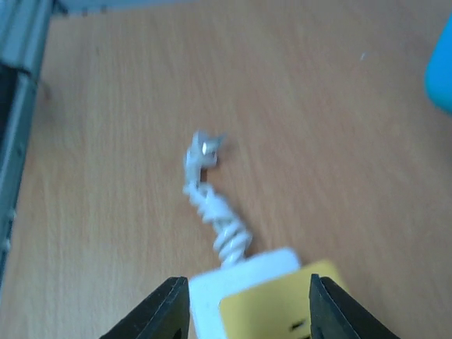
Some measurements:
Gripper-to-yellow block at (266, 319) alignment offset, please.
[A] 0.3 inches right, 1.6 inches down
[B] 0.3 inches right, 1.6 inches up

A

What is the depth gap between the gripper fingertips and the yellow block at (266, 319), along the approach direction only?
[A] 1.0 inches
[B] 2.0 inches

A

